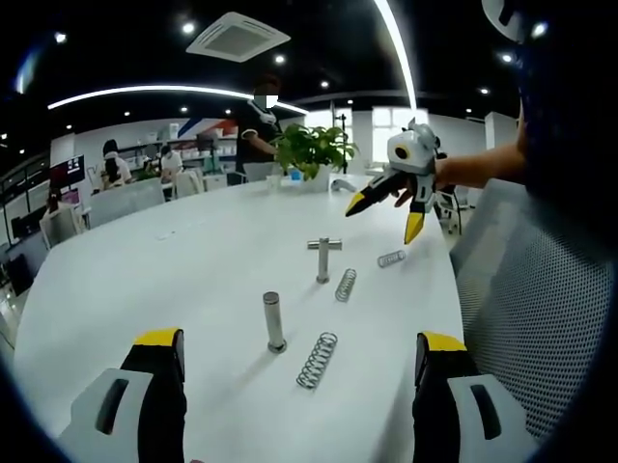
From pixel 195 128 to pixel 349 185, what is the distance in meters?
4.678

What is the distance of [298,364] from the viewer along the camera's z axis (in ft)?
0.470

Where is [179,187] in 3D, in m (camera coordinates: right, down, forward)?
(-1.745, -0.706, 2.367)

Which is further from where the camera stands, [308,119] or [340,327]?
[308,119]

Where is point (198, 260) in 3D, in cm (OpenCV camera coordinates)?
(-18.1, 3.8, 31.0)

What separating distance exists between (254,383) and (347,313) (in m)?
0.117

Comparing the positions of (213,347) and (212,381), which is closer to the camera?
(212,381)

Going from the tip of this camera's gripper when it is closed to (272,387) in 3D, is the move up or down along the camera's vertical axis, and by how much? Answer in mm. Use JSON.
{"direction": "down", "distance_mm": 53}

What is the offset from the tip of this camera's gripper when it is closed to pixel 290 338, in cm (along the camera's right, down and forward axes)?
(-1.8, 3.2, 5.5)

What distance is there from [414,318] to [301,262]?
0.180 metres

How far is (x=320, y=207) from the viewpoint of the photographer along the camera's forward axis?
0.626m

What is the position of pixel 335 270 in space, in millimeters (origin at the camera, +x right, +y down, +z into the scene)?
(42, 45, 281)

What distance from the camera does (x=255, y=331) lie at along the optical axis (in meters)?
0.177

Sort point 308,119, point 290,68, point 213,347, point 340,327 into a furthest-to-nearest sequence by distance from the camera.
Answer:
point 308,119
point 290,68
point 340,327
point 213,347

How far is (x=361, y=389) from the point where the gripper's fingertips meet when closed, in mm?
66

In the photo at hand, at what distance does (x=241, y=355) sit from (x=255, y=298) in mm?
82

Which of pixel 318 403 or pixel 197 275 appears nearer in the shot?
pixel 318 403

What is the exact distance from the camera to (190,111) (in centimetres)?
356.6

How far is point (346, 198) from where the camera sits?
77.2 cm

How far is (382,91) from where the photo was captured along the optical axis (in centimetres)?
344.0

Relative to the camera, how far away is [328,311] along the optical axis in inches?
8.08

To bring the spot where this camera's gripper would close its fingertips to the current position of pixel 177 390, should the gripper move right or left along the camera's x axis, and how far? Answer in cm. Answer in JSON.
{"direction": "left", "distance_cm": 5.2}

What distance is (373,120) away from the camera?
4296mm

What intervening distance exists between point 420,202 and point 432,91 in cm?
470.2

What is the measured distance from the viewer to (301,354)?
0.503ft

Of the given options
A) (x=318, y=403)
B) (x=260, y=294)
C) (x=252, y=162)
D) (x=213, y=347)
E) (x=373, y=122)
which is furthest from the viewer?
(x=373, y=122)

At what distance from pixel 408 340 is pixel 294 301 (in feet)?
0.424
